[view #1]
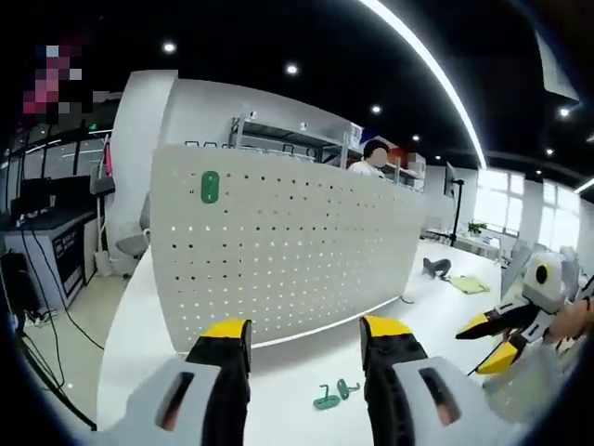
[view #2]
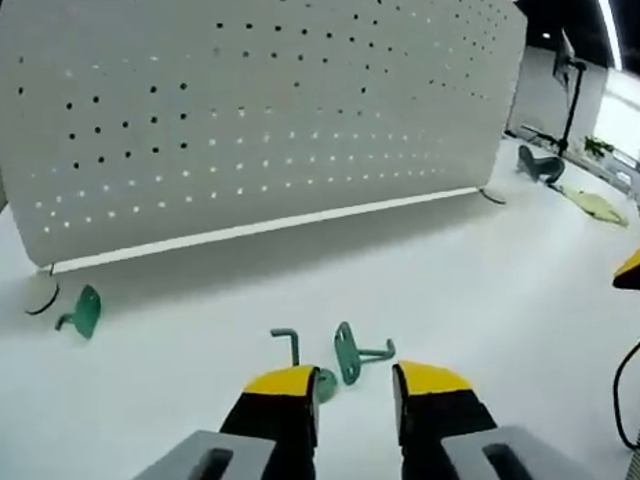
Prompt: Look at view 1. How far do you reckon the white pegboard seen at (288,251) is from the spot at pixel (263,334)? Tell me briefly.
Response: I'd say 18.3 cm.

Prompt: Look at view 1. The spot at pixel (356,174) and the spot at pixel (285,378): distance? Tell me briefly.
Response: Approximately 41.6 cm.

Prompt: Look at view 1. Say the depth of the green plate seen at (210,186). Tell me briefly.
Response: Looks like 24.7 cm.

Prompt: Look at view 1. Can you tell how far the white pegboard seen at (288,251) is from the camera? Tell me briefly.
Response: Around 33.5 cm.

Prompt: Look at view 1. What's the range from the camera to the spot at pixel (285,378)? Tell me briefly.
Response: 27.7 cm from the camera.

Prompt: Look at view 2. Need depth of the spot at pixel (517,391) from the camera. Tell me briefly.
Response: Looks like 15.8 cm.

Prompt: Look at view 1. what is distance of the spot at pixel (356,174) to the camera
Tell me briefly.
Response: About 37.3 cm.

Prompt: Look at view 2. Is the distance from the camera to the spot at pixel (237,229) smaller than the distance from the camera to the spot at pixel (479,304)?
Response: No

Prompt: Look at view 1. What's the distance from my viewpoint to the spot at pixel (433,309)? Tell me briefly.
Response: 52.0 cm.

